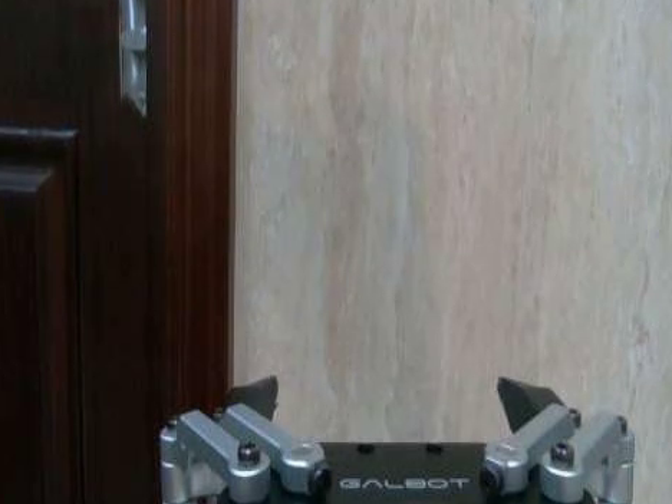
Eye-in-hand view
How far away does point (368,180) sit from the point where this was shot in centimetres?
38.0 centimetres

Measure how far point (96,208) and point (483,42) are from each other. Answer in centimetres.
39.6 centimetres

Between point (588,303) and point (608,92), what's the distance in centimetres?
13.4 centimetres

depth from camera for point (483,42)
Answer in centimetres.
36.4 centimetres

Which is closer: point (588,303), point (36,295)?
Point (588,303)

